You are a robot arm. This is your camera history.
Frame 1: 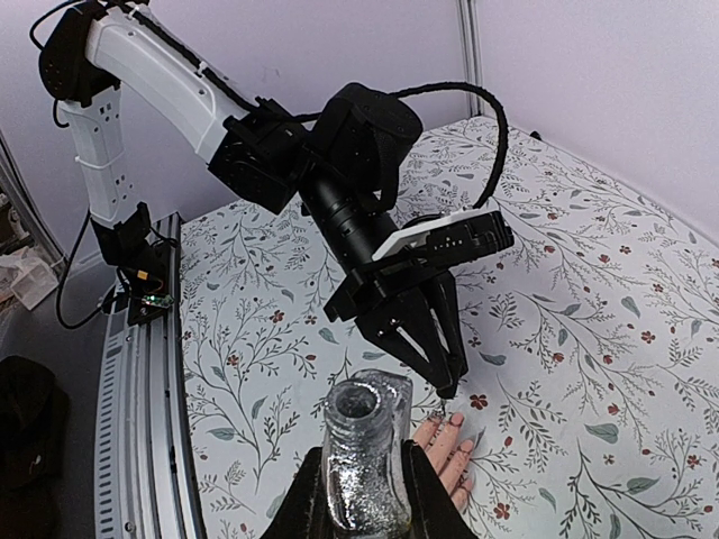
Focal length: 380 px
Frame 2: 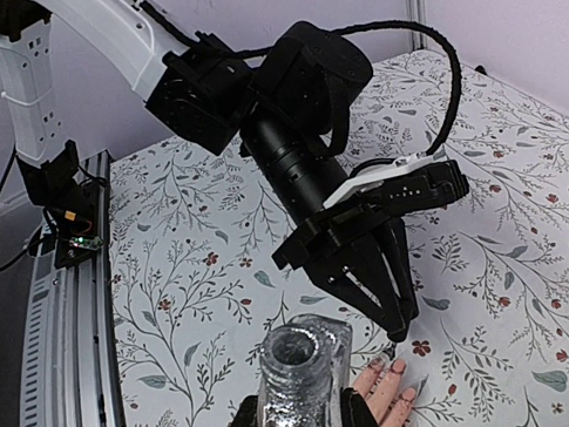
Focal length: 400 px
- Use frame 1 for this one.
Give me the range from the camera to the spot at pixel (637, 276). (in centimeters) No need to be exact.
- ~38 cm
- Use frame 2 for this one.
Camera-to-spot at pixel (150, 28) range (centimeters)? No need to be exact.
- ~27 cm
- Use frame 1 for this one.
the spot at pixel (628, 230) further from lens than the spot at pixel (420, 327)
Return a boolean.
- true
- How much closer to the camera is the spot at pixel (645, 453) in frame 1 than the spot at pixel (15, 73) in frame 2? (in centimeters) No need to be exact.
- 11 cm
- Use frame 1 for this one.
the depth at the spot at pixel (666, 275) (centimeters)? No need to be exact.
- ~37 cm
